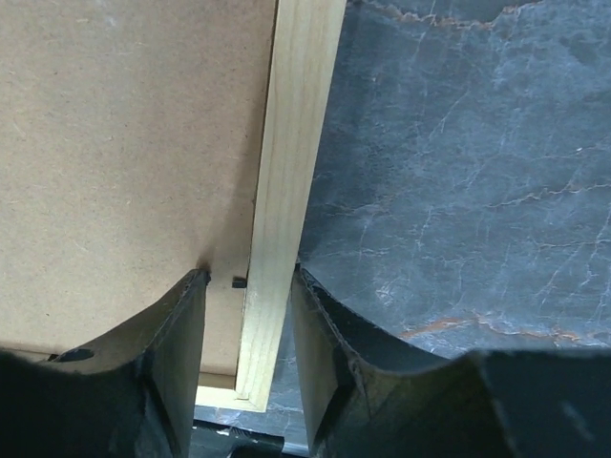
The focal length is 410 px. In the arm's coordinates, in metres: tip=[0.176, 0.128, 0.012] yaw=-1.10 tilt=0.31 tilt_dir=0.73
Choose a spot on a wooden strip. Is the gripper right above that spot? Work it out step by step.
Wooden strip: pixel (308, 18)
Spot straight below the gripper: (247, 275)
Offset right in the picture: about 0.016 m
Offset up in the picture: about 0.084 m
Picture right, in the arm's axes = (cos(yaw), sin(yaw)) = (cos(-1.10), sin(-1.10)) = (0.454, -0.891)
Picture up, in the arm's axes = (-sin(yaw), cos(yaw)) = (0.891, 0.454)
Move = offset right * picture right + offset up * picture up = 0.016 * (0.454, -0.891) + 0.084 * (0.891, 0.454) = (0.082, 0.024) m
New position = tip + move = (0.176, 0.128) + (0.082, 0.024) = (0.258, 0.152) m
Distance to move = sqrt(0.082^2 + 0.024^2) = 0.085 m
Lined up (within 0.02 m)? 0.085 >= 0.02, so no
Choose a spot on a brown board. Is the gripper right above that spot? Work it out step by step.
Brown board: pixel (55, 118)
Spot straight below the gripper: (247, 275)
Offset right in the picture: about -0.060 m
Offset up in the picture: about 0.055 m
Picture right, in the arm's axes = (cos(yaw), sin(yaw)) = (cos(-1.10), sin(-1.10)) = (0.454, -0.891)
Picture up, in the arm's axes = (-sin(yaw), cos(yaw)) = (0.891, 0.454)
Move = offset right * picture right + offset up * picture up = -0.060 * (0.454, -0.891) + 0.055 * (0.891, 0.454) = (0.022, 0.078) m
New position = tip + move = (0.176, 0.128) + (0.022, 0.078) = (0.198, 0.206) m
Distance to move = sqrt(0.022^2 + 0.078^2) = 0.081 m
Lined up (within 0.02 m)? 0.081 >= 0.02, so no
